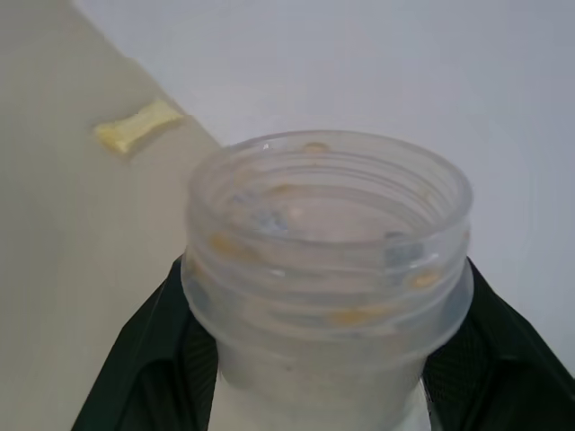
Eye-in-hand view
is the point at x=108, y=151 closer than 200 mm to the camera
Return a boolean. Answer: False
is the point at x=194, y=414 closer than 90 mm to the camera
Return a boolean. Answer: True
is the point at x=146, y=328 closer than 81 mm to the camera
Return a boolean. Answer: True
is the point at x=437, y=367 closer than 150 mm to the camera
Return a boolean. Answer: True
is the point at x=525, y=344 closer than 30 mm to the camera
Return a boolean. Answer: False
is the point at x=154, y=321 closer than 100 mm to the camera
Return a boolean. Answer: True
